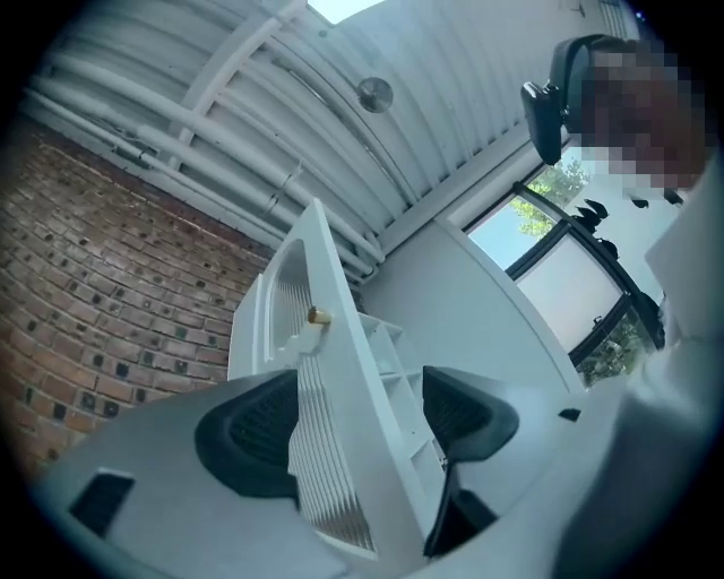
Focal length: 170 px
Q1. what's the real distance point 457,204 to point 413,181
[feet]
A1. 1.7ft

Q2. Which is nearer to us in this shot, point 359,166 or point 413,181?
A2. point 359,166

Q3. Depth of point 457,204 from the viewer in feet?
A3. 5.0ft

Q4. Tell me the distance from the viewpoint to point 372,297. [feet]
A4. 6.0ft

